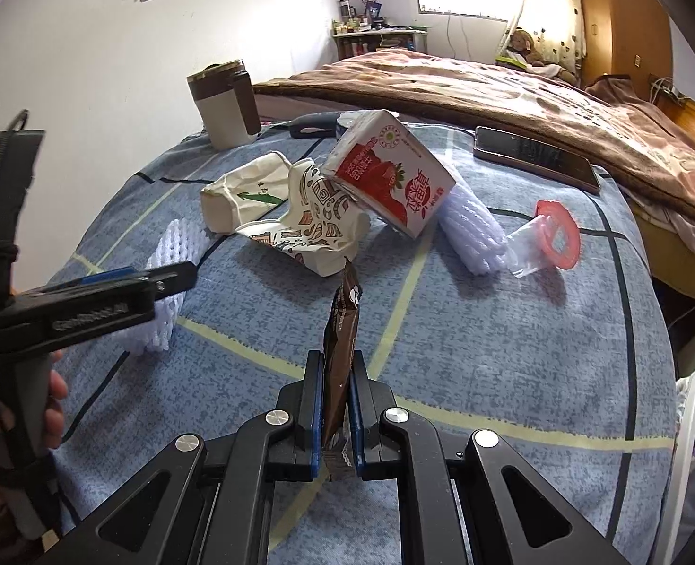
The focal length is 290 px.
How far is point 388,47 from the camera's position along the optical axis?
6.009ft

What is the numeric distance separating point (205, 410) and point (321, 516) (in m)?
0.080

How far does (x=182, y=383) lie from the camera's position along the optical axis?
0.140 meters

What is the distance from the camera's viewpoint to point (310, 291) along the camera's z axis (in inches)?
6.91

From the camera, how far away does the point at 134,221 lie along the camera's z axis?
27.4 centimetres

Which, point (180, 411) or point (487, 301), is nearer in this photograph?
point (180, 411)

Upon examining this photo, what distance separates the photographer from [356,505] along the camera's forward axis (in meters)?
0.094

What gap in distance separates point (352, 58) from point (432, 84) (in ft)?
2.011

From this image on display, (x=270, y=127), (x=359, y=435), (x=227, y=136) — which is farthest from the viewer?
(x=270, y=127)

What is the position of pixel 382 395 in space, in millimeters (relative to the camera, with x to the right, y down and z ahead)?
(12, 36, 88)

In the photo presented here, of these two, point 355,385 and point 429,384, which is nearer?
point 355,385

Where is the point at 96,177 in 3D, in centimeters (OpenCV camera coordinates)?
(-104.5, -45.6, 82.5)

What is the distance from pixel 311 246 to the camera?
0.170 meters

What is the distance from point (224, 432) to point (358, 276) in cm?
11.7

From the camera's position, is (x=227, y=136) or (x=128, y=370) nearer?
(x=128, y=370)

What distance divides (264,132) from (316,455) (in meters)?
0.440

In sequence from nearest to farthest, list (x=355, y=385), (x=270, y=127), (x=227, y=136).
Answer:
(x=355, y=385) → (x=227, y=136) → (x=270, y=127)

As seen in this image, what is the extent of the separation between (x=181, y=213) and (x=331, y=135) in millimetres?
201

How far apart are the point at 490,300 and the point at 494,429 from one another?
0.073m

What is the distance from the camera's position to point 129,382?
0.462 ft

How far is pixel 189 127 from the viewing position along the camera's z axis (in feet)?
3.818

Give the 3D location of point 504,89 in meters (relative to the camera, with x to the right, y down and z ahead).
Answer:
(0.589, -0.707, 0.780)

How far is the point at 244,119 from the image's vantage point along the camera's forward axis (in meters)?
0.324
